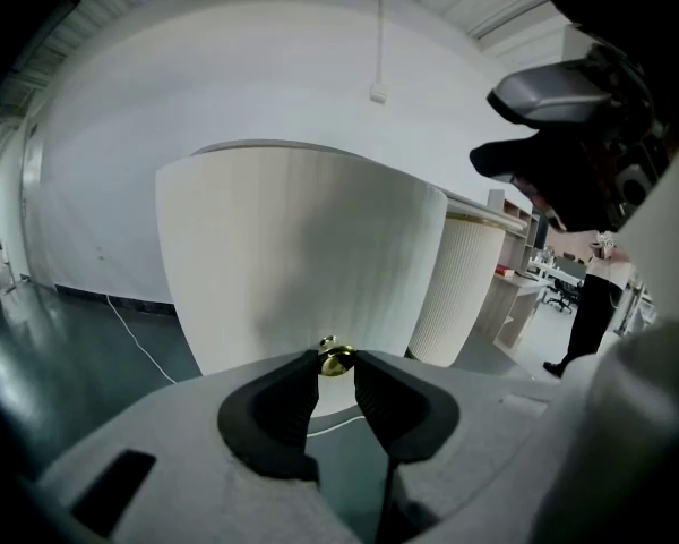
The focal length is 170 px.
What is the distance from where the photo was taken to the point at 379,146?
2.429 feet

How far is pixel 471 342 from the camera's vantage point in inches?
38.98

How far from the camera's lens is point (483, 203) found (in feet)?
3.276

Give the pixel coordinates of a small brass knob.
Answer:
(335, 357)

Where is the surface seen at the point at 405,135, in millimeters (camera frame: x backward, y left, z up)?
(-743, -358, 738)

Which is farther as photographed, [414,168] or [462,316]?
[414,168]

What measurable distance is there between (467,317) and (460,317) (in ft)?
0.157

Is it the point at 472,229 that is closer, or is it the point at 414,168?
the point at 472,229

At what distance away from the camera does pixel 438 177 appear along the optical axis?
860 mm

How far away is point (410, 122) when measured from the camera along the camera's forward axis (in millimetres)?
720

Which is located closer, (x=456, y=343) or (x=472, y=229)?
(x=472, y=229)

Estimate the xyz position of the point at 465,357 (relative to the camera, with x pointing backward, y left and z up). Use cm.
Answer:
(-86.4, -79.1, -53.8)

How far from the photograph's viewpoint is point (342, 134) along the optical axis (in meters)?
0.687

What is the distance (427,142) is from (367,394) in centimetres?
117.2

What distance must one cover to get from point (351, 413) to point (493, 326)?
4.006 ft

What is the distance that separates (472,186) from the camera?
93.2 cm

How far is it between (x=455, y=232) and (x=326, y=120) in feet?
2.509

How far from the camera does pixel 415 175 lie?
2.728 feet
